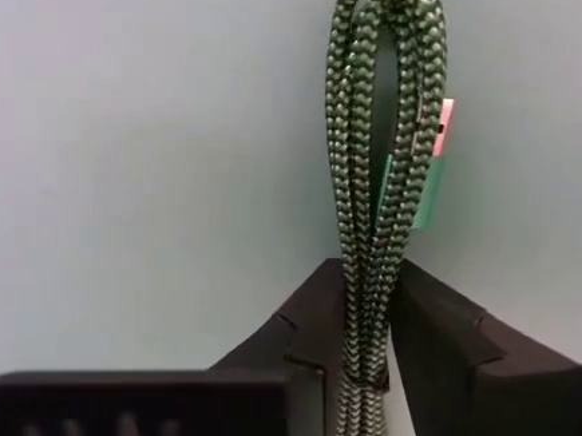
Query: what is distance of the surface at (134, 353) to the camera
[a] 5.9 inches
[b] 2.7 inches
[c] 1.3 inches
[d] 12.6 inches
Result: [a] 5.9 inches
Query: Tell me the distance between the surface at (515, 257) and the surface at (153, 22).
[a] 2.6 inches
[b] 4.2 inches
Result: [b] 4.2 inches
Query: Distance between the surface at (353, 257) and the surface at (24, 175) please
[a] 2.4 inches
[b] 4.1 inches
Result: [b] 4.1 inches
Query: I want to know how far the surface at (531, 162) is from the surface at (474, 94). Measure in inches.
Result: 0.8 inches
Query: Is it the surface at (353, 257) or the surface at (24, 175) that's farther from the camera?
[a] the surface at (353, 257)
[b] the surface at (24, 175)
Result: [b] the surface at (24, 175)
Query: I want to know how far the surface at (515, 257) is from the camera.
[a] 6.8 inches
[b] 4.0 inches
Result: [b] 4.0 inches
